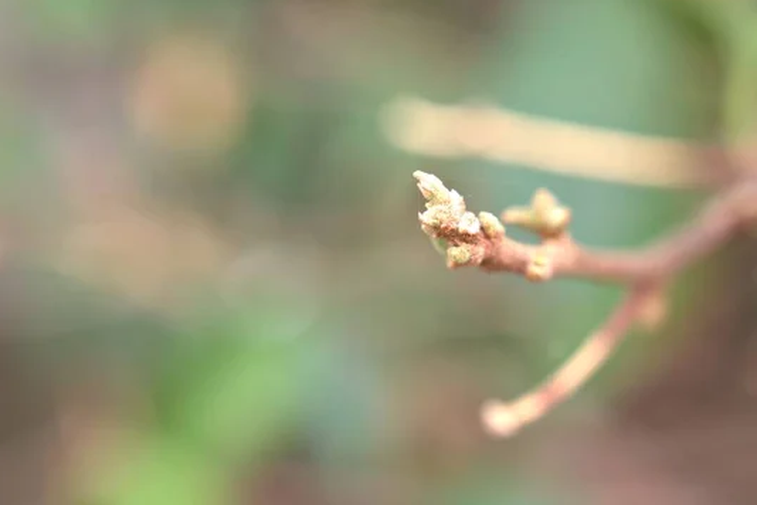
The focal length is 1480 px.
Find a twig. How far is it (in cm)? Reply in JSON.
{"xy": [554, 145], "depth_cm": 14.9}
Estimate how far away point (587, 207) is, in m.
0.160
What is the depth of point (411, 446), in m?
0.197
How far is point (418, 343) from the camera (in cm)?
19.1
